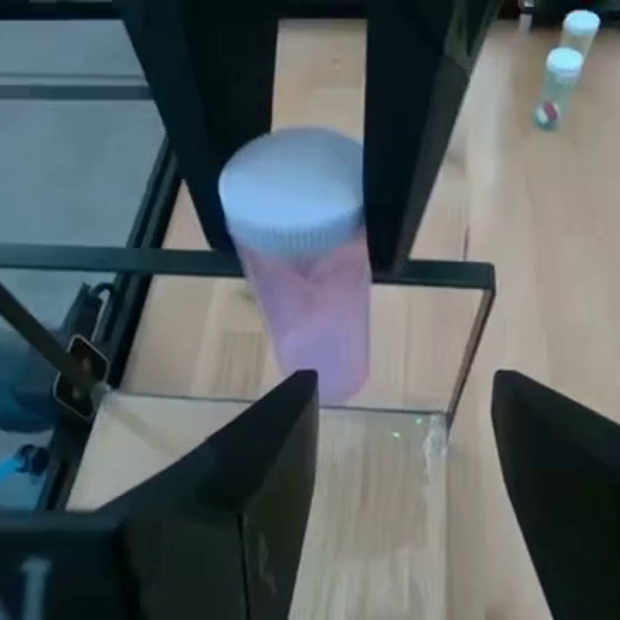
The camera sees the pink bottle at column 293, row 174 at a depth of 0.095 meters.
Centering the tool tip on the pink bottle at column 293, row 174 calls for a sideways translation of 0.021 meters left.
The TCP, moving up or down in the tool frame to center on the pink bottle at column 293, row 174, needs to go 0.043 meters up.
